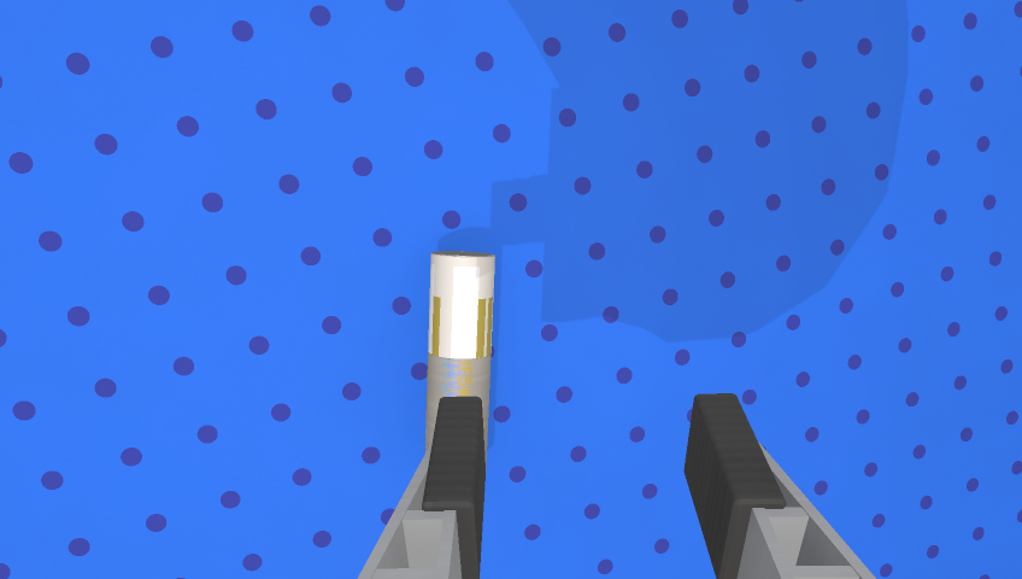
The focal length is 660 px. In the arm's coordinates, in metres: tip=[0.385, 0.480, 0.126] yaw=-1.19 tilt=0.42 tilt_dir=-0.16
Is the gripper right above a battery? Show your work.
Battery: at (459, 331)
Where the gripper would land: (486, 327)
Offset right in the image ≈ -0.011 m
Offset up in the image ≈ 0.003 m
Image right, in the arm's axes = (cos(yaw), sin(yaw)) = (cos(-1.19), sin(-1.19)) = (0.372, -0.928)
Image up, in the arm's axes = (-sin(yaw), cos(yaw)) = (0.928, 0.372)
Move = offset right × image right + offset up × image up = -0.011 × (0.372, -0.928) + 0.003 × (0.928, 0.372) = (-0.001, 0.011) m
Goal = tip + move = (0.385, 0.480) + (-0.001, 0.011) = (0.384, 0.491) m
Distance to move = √((-0.001)² + 0.011²) = 0.011 m
Lined up (within 0.02 m)? 0.011 < 0.02, so yes
